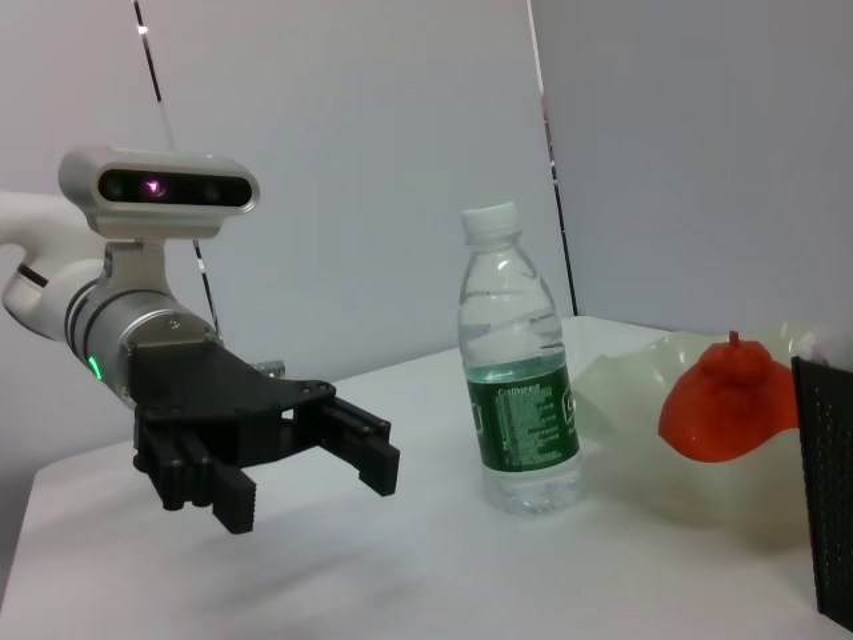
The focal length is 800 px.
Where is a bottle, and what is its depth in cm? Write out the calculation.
Location: (511, 332)
Endpoints: (487, 208), (541, 511)
Apparent size = sqrt((541 - 487)**2 + (511 - 208)**2) = 308 px
Real size ~ 17.7 cm
Depth = focal length * real size / apparent size = 800 * 17.7 / 308 = 46.0 cm
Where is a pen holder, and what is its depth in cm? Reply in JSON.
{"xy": [824, 387], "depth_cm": 29.6}
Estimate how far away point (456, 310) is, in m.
0.920
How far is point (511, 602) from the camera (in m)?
0.387
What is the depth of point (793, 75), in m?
0.608
